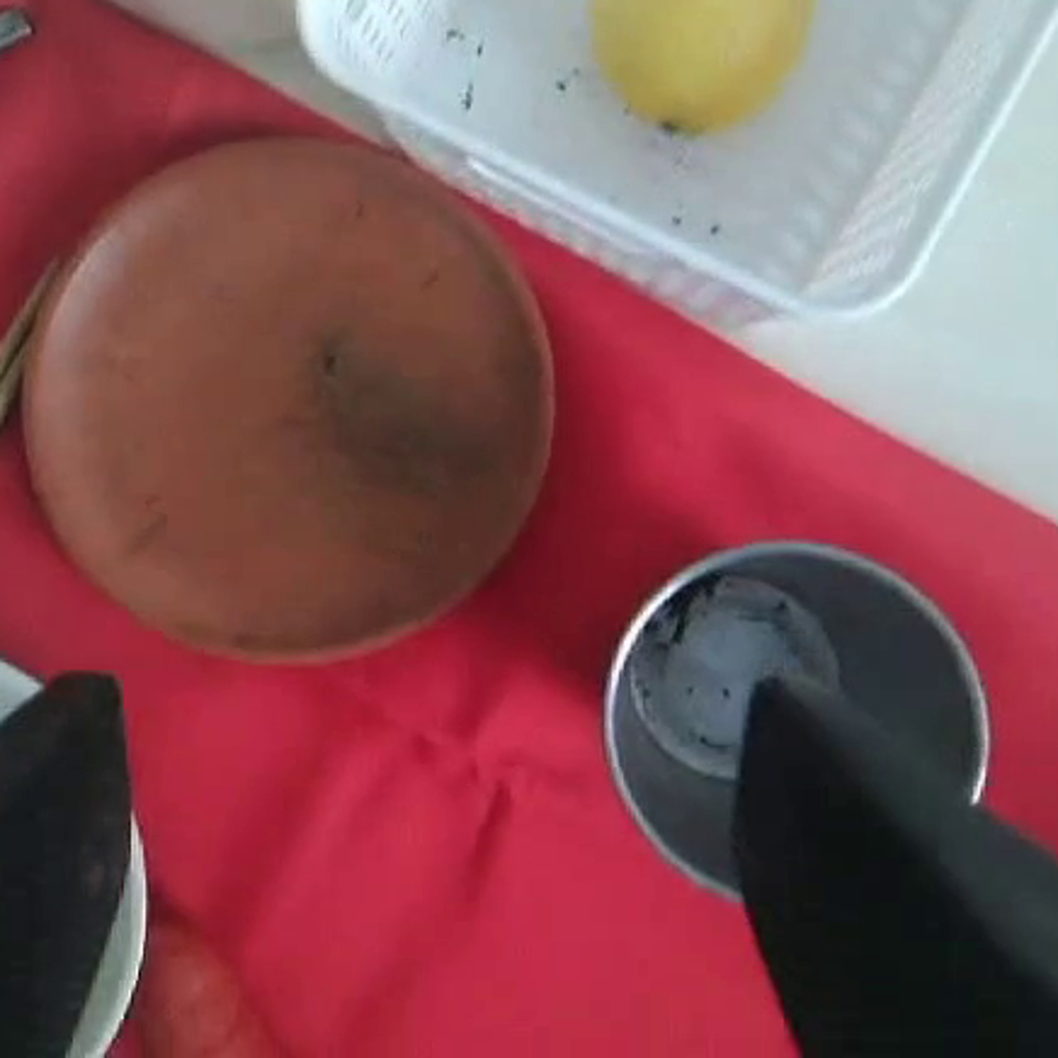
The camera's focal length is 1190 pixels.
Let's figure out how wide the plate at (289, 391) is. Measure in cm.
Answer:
approx. 14.6 cm
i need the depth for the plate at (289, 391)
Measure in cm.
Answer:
approx. 34.1 cm
